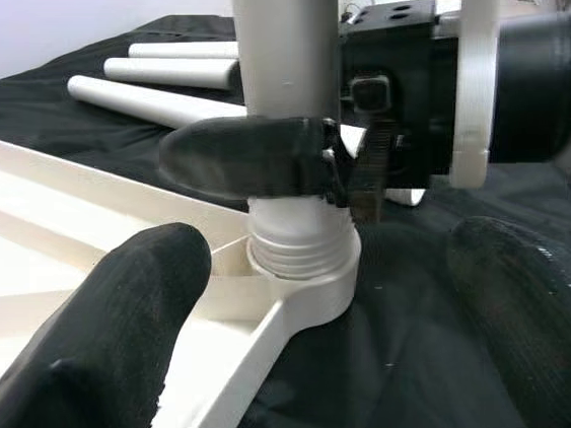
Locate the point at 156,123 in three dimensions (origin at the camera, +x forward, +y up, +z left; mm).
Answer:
(394, 87, 123)

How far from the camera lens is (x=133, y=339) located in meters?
0.065

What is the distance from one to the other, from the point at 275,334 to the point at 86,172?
176mm

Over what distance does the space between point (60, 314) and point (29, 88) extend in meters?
0.519

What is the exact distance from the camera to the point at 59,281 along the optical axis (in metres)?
0.223

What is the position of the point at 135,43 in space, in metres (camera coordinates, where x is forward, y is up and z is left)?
(0.619, 0.258, 0.227)

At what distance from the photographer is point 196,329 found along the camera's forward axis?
190 mm

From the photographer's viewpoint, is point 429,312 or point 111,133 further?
point 111,133

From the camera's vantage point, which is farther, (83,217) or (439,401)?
(83,217)

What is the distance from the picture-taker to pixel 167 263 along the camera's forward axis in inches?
3.19

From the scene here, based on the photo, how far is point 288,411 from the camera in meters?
0.169

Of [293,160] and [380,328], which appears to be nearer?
[293,160]

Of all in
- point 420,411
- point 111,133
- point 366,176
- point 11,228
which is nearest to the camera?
point 366,176

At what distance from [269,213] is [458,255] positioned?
86 mm

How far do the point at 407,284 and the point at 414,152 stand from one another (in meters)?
0.100

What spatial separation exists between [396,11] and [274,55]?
0.045 meters

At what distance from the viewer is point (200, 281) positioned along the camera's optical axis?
0.310ft

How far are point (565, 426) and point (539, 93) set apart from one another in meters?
0.098

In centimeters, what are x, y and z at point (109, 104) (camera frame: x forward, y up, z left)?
(41.3, 11.0, 17.7)

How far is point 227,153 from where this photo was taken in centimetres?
13.5

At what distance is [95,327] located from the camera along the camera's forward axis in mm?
61

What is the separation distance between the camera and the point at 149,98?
376 mm

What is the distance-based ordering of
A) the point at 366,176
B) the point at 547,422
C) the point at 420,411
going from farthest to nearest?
the point at 420,411
the point at 366,176
the point at 547,422
